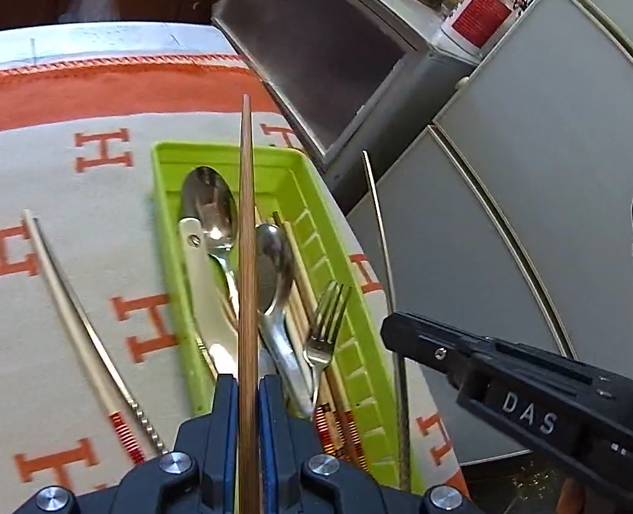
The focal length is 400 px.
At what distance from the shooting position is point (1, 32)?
0.286m

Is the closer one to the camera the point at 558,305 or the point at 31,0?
the point at 558,305

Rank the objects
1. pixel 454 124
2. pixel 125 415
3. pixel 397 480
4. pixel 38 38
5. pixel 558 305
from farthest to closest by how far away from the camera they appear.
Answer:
pixel 454 124 → pixel 558 305 → pixel 38 38 → pixel 397 480 → pixel 125 415

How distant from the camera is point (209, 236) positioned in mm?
252

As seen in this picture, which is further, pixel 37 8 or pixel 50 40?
pixel 37 8

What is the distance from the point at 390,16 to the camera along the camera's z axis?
1.820ft

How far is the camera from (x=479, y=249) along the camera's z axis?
0.580 m

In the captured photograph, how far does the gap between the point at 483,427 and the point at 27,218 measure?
0.744 meters

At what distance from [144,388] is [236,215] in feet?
0.437

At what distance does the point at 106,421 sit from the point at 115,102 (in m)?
0.268

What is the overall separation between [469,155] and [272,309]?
45.2cm

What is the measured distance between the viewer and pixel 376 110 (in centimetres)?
64.6

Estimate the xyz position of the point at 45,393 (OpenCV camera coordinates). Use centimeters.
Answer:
(-14.5, 7.4, 16.8)

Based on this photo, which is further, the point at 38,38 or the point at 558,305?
the point at 558,305

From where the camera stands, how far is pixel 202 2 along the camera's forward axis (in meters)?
0.886

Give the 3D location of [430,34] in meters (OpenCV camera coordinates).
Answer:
(0.203, -0.365, 0.560)

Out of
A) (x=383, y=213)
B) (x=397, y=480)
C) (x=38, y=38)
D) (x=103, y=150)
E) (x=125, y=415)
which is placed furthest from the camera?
(x=383, y=213)

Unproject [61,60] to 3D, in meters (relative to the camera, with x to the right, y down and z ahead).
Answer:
(-0.242, -0.207, 0.301)

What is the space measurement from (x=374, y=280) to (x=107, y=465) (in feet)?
0.817

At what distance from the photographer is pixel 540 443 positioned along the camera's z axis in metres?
0.088

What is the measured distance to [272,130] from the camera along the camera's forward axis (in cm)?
37.4

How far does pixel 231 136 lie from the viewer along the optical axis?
34.3cm

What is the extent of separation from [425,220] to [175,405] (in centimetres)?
53.3
